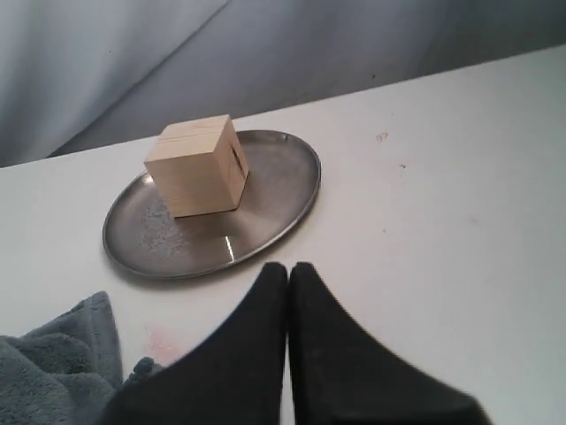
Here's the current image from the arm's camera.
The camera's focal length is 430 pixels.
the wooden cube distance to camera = 45.2 cm
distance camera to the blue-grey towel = 31.3 cm
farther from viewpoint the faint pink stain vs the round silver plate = The round silver plate
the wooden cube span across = 11.5 cm
